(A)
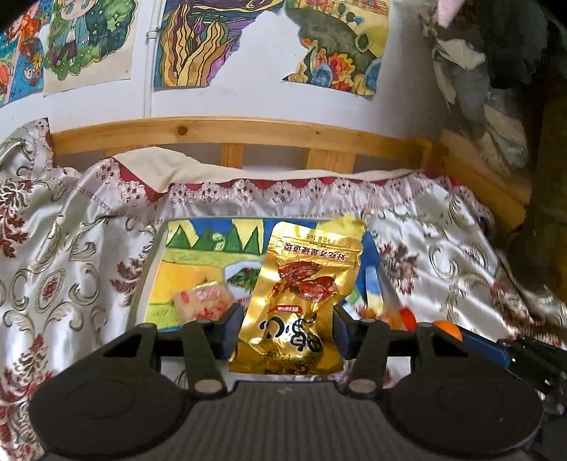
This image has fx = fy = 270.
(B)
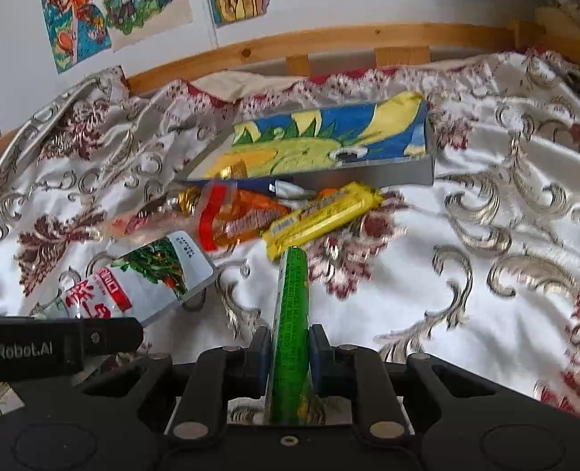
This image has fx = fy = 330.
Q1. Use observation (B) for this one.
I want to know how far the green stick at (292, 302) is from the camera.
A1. As far as I can tell, the green stick at (292, 302) is 15.1 cm from the camera.

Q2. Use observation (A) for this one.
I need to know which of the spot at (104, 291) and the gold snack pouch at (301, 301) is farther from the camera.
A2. As for the spot at (104, 291) and the gold snack pouch at (301, 301), the farther away is the spot at (104, 291).

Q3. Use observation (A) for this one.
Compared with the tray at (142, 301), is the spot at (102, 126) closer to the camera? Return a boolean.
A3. false

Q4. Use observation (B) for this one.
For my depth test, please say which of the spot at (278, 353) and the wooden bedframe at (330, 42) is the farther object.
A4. Of the spot at (278, 353) and the wooden bedframe at (330, 42), the one farther from the camera is the wooden bedframe at (330, 42).

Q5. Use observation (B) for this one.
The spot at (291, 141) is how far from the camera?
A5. Relative to the camera, the spot at (291, 141) sits at a depth of 54.9 cm.

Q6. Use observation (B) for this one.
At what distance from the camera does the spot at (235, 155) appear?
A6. Along the camera's viewing axis, the spot at (235, 155) is 56.5 cm out.

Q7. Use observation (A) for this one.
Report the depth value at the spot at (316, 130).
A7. Seen from the camera, the spot at (316, 130) lies at a depth of 53.0 cm.

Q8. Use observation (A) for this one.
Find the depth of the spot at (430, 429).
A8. Seen from the camera, the spot at (430, 429) lies at a depth of 4.0 cm.

